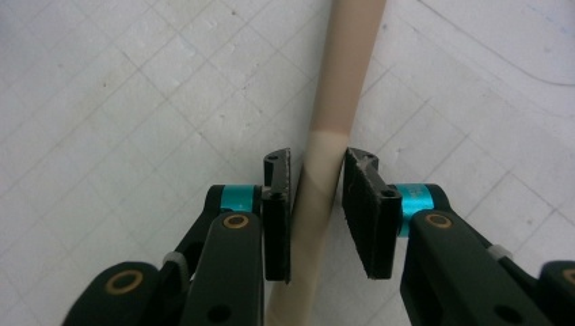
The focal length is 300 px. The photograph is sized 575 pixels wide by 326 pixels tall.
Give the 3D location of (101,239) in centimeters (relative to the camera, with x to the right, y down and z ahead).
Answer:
(-7.5, 3.1, 11.8)

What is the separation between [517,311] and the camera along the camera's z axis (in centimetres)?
4.4

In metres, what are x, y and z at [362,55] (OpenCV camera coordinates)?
(0.023, -0.033, 0.091)

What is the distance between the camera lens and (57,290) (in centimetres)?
11.7

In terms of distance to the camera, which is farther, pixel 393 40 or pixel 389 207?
pixel 393 40

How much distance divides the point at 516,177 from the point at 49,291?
184mm

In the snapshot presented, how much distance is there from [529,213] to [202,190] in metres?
0.121

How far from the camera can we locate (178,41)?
0.130 metres

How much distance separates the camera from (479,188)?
0.107m

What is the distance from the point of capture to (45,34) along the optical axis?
137 millimetres

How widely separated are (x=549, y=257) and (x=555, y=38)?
0.271 ft

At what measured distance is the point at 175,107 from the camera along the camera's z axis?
0.124 metres

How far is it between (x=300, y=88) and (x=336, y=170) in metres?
0.046

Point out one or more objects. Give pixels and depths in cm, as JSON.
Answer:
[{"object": "beige spoon", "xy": [346, 82], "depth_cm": 8.8}]

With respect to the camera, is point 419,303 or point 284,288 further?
point 284,288

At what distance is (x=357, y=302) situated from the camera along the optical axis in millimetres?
105

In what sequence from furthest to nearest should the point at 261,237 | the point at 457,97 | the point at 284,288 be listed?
the point at 457,97 → the point at 284,288 → the point at 261,237

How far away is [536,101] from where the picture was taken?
110 millimetres
